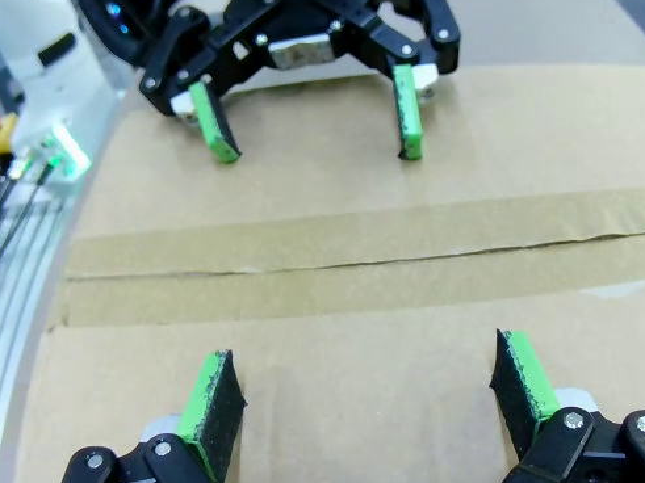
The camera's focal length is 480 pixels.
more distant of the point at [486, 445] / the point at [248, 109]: point at [248, 109]
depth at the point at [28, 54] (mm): 461
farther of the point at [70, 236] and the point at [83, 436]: point at [70, 236]
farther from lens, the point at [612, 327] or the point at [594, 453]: point at [612, 327]
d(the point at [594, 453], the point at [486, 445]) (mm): 51
